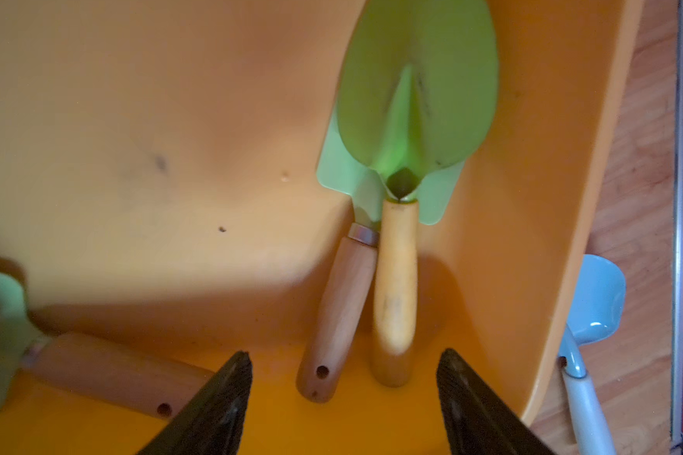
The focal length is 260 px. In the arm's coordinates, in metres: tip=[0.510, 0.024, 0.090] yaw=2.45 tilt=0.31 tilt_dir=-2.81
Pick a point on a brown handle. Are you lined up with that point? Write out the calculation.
Brown handle: at (337, 311)
Going straight down, the gripper lands at: (333, 300)
Offset right in the picture: about 0.002 m
Offset up in the picture: about -0.005 m
Picture right, in the arm's axes = (cos(yaw), sin(yaw)) = (cos(2.45), sin(2.45)) = (-0.770, 0.638)
Picture up, in the arm's axes = (-sin(yaw), cos(yaw)) = (-0.638, -0.770)
Move = offset right * picture right + offset up * picture up = 0.002 * (-0.770, 0.638) + (-0.005) * (-0.638, -0.770) = (0.002, 0.005) m
New position = tip + move = (0.510, 0.024) + (0.002, 0.005) = (0.512, 0.029) m
Distance to move = sqrt(0.002^2 + 0.005^2) = 0.005 m
Lined up (within 0.02 m)? 0.005 < 0.02, so yes
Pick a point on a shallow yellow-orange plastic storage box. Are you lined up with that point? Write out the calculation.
Shallow yellow-orange plastic storage box: at (141, 101)
Going straight down, the gripper lands at: (333, 300)
Offset right in the picture: about -0.087 m
Offset up in the picture: about 0.093 m
Picture right, in the arm's axes = (cos(yaw), sin(yaw)) = (cos(2.45), sin(2.45)) = (-0.770, 0.638)
Picture up, in the arm's axes = (-sin(yaw), cos(yaw)) = (-0.638, -0.770)
Move = offset right * picture right + offset up * picture up = -0.087 * (-0.770, 0.638) + 0.093 * (-0.638, -0.770) = (0.008, -0.127) m
New position = tip + move = (0.510, 0.024) + (0.008, -0.127) = (0.518, -0.103) m
Distance to move = sqrt(0.008^2 + (-0.127)^2) = 0.127 m
Lined up (within 0.02 m)? 0.127 >= 0.02, so no
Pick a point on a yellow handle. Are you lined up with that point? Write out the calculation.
Yellow handle: at (396, 279)
Going straight down, the gripper lands at: (333, 300)
Offset right in the picture: about 0.031 m
Offset up in the picture: about 0.013 m
Picture right, in the arm's axes = (cos(yaw), sin(yaw)) = (cos(2.45), sin(2.45)) = (-0.770, 0.638)
Picture up, in the arm's axes = (-sin(yaw), cos(yaw)) = (-0.638, -0.770)
Move = offset right * picture right + offset up * picture up = 0.031 * (-0.770, 0.638) + 0.013 * (-0.638, -0.770) = (-0.032, 0.010) m
New position = tip + move = (0.510, 0.024) + (-0.032, 0.010) = (0.478, 0.034) m
Distance to move = sqrt((-0.032)^2 + 0.010^2) = 0.034 m
Lined up (within 0.02 m)? 0.034 >= 0.02, so no
